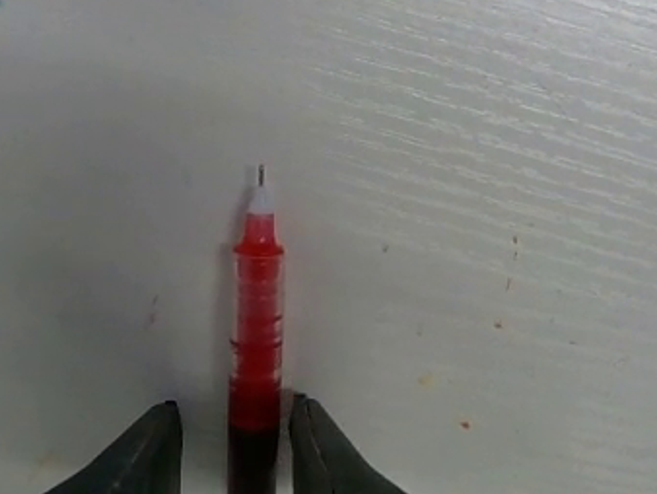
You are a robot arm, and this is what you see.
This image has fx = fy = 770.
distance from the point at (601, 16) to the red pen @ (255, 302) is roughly 76 millimetres
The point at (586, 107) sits 140 millimetres from the camera.
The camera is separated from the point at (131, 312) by 143 millimetres.
